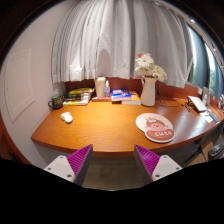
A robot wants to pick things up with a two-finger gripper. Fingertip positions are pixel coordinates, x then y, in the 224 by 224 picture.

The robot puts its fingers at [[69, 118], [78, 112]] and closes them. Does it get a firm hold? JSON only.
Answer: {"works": false, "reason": "finger_hits_object"}

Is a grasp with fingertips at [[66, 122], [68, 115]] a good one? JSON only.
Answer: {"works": false, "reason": "too_narrow"}

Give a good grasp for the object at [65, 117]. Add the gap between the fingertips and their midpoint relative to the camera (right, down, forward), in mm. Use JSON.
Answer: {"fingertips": [[62, 120], [72, 116]], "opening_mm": 70, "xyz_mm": [-271, 41, 479]}

